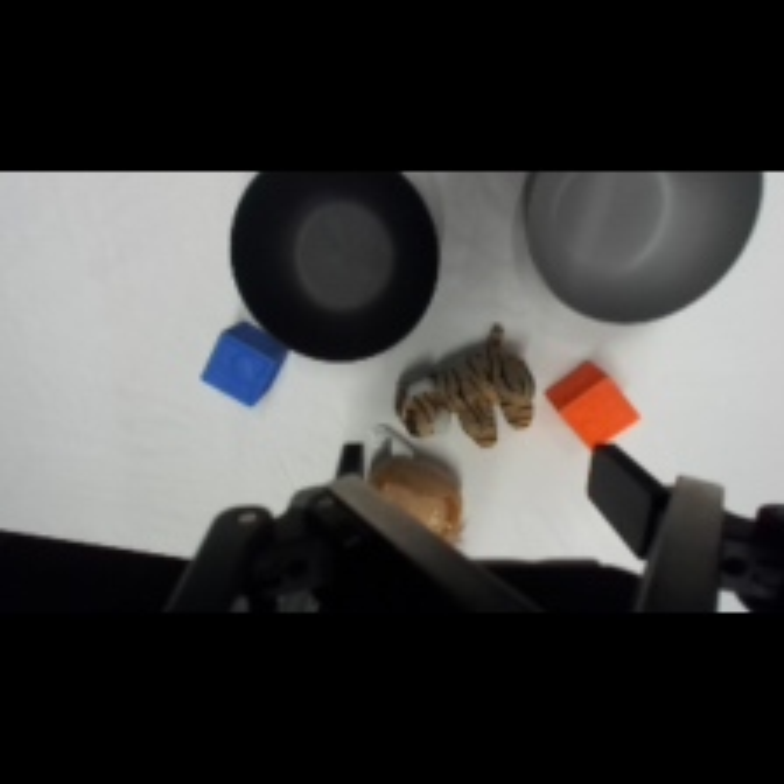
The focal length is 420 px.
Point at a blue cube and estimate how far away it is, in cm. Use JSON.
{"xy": [243, 365], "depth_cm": 39.8}
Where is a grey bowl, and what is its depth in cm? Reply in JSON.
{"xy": [642, 239], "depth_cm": 39.2}
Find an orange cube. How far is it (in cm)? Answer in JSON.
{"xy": [593, 404], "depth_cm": 40.1}
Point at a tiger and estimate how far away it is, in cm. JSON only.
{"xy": [467, 393], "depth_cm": 38.6}
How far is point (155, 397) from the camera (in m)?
0.465
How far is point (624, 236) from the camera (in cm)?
39.2
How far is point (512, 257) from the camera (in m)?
0.403
